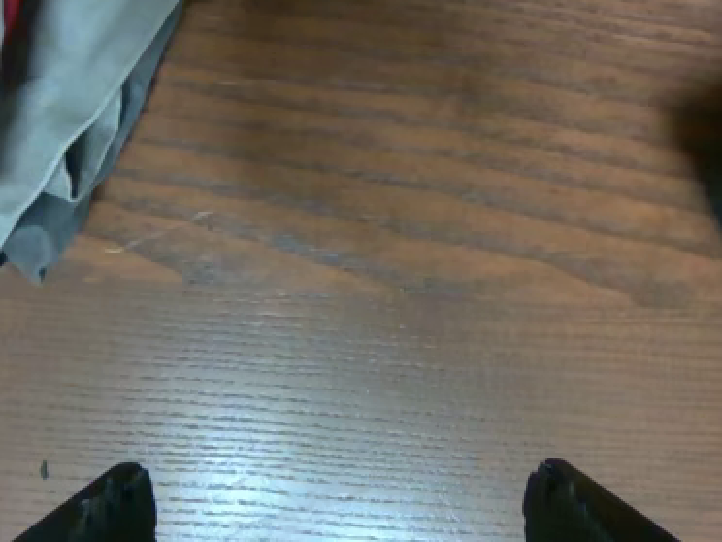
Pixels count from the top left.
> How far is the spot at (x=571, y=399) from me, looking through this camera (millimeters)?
Roughly 234 mm from the viewpoint.
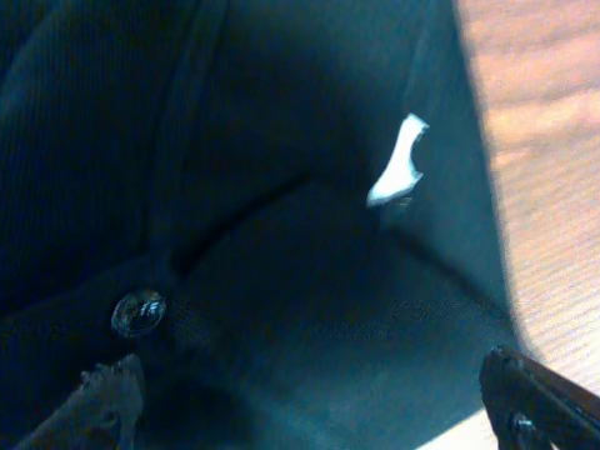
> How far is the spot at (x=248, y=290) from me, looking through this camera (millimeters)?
Roughly 157 mm from the viewpoint.
